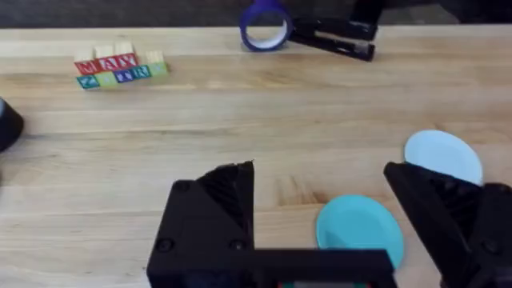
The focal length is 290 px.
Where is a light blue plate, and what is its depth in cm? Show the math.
Location: (356, 224)
Edge pixels: (318, 215), (402, 238)
Size in the image = √((402 − 318)² + (238 − 215)²) = 87 px
True size ≈ 11.3 cm
Depth = focal length × true size ÷ size in the image = 290 × 11.3 ÷ 87 = 37.7 cm
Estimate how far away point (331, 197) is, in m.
0.423
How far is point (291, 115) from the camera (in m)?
0.501
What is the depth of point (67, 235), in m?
0.386
